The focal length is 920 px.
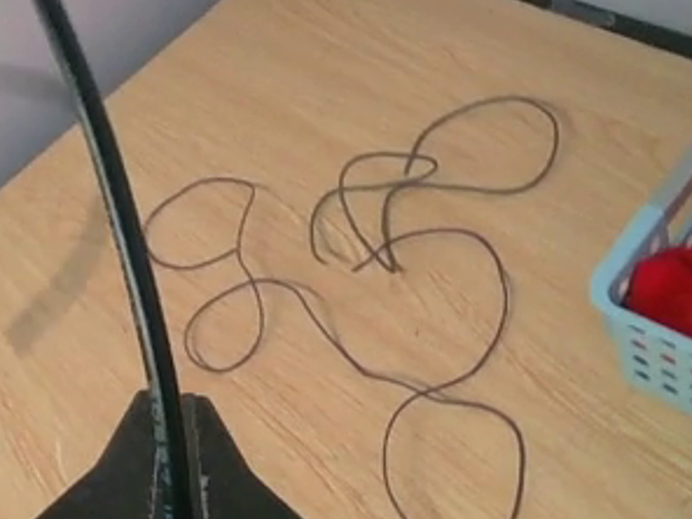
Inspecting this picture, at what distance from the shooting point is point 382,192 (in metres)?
0.647

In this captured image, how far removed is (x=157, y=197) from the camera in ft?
2.322

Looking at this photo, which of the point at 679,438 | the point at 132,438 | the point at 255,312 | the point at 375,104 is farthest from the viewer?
the point at 375,104

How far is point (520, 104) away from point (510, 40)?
0.218 ft

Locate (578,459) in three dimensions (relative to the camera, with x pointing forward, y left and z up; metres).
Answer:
(0.495, -0.119, -0.104)

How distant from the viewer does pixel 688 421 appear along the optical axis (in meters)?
0.492

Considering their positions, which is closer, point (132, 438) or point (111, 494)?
point (111, 494)

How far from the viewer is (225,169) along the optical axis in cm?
70.6

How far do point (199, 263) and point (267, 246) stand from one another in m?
0.051

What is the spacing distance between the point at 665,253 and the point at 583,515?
0.137 meters

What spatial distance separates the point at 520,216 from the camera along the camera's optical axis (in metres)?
0.602

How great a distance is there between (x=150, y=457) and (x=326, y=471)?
0.430m

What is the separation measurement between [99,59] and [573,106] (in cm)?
43.3

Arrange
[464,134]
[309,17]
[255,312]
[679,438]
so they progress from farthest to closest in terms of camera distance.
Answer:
[309,17], [464,134], [255,312], [679,438]

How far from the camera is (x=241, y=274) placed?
2.087ft

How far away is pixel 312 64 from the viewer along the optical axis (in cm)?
75.4

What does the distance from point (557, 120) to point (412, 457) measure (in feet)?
0.850

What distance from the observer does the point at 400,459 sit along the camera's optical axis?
1.705 feet

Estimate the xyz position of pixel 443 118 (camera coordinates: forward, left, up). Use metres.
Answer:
(0.675, -0.066, 0.100)

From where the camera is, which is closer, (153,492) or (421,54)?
(153,492)

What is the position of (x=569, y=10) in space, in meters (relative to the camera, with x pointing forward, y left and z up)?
(0.733, -0.165, 0.187)

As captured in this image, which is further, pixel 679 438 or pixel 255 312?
pixel 255 312

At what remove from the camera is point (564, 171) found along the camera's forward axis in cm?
61.6
